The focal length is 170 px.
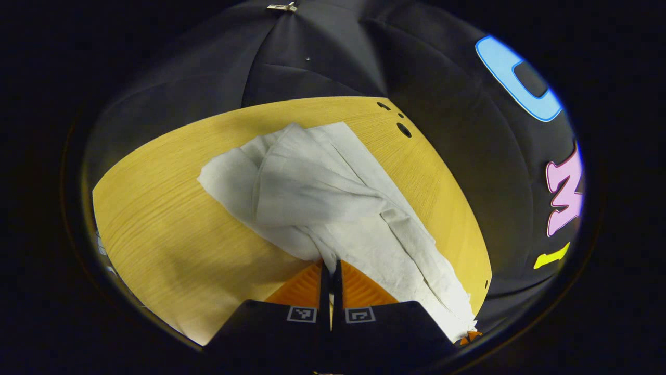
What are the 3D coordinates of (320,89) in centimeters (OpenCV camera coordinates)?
(-4.1, -41.1, 49.6)

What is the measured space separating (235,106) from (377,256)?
22.25 inches

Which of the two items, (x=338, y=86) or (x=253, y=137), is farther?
(x=338, y=86)

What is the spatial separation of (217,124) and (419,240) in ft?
1.007

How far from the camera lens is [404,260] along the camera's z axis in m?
0.177

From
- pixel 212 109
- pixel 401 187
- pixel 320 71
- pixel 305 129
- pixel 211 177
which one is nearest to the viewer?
pixel 211 177

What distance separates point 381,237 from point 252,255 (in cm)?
13.6

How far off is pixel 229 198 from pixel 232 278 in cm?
7.5

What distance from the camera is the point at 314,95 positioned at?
0.511 m

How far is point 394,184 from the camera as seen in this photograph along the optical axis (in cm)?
24.7

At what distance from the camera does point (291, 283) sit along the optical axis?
0.298 feet

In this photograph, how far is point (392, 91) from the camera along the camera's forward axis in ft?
1.537

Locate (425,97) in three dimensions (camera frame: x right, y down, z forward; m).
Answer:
(0.294, -0.333, 0.388)

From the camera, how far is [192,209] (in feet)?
0.328

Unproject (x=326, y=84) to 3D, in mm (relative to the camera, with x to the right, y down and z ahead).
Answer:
(-20, -428, 478)

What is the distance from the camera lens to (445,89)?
12.21 inches

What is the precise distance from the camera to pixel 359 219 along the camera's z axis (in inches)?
7.02

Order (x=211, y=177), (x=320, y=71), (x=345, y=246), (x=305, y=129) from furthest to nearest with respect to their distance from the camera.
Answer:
(x=320, y=71)
(x=305, y=129)
(x=345, y=246)
(x=211, y=177)

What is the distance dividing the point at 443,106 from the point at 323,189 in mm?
493

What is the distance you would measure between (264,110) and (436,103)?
1.610 ft

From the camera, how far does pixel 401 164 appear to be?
297 millimetres

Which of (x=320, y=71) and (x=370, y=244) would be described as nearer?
(x=370, y=244)

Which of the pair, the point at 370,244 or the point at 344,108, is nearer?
the point at 370,244
